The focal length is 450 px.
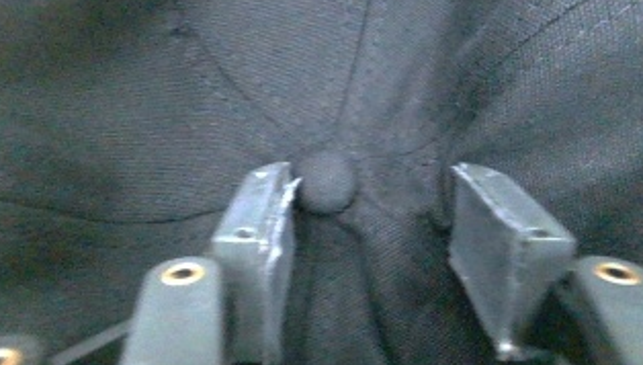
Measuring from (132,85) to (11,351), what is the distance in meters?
0.09

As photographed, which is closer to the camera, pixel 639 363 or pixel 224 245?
pixel 639 363

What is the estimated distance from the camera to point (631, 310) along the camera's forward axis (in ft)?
0.20

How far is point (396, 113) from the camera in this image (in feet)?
0.50

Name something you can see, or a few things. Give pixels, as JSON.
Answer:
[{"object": "top button", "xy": [326, 181]}]

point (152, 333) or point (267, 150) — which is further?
point (267, 150)

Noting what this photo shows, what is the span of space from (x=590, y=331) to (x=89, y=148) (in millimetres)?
122

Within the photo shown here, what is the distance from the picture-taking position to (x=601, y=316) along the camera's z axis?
6.1 cm

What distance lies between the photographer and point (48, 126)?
114 millimetres

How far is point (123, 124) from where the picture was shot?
0.13m

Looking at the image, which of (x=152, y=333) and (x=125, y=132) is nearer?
(x=152, y=333)

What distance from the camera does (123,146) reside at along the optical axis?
0.13 meters

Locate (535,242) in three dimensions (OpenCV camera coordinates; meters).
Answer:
(0.035, 0.010, 0.072)

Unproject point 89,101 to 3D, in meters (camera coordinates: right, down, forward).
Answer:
(-0.064, -0.022, 0.122)

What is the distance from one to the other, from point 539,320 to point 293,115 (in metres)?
0.10

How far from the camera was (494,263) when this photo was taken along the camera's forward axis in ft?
0.27

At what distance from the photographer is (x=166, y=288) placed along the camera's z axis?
2.70 inches
